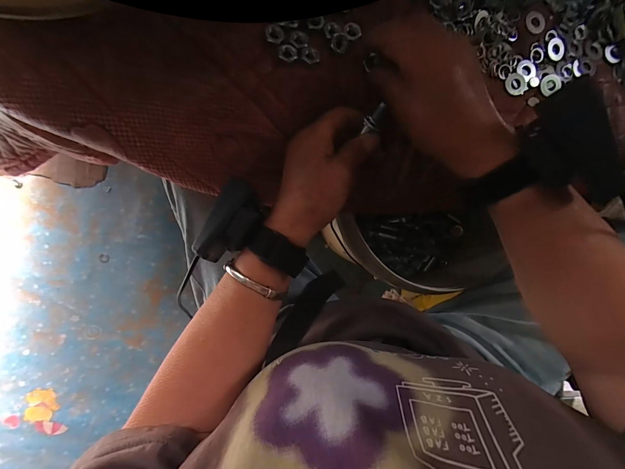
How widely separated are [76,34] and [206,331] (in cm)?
23.7

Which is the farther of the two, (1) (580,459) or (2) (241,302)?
(2) (241,302)

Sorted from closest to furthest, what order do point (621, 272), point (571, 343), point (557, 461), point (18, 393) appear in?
point (557, 461), point (621, 272), point (571, 343), point (18, 393)

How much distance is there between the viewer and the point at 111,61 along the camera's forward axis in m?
0.225

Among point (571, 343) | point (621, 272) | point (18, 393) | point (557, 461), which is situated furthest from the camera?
point (18, 393)

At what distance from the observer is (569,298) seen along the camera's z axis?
21.7cm

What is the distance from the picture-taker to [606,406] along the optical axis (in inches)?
8.38

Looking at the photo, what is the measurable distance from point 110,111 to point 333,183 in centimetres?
17.7

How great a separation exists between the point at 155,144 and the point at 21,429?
2.739ft

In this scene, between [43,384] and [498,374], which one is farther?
[43,384]

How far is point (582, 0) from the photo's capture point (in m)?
0.309

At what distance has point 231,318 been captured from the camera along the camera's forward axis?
0.237 meters

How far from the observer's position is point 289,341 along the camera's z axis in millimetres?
331

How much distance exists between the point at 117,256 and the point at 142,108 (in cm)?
58.4

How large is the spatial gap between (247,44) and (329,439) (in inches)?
11.48

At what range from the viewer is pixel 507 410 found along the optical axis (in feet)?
0.603

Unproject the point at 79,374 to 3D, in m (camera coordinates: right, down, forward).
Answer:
(-0.533, 0.320, 0.686)

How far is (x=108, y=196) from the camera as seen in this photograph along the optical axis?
693 mm

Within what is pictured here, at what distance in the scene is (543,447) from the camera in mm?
164

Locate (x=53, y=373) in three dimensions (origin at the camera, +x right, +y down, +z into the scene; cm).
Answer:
(-58.1, 31.3, 67.4)

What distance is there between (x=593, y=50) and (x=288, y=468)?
467 mm

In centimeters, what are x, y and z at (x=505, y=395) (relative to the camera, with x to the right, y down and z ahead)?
(12.5, 10.4, 19.4)

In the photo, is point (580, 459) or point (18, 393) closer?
point (580, 459)
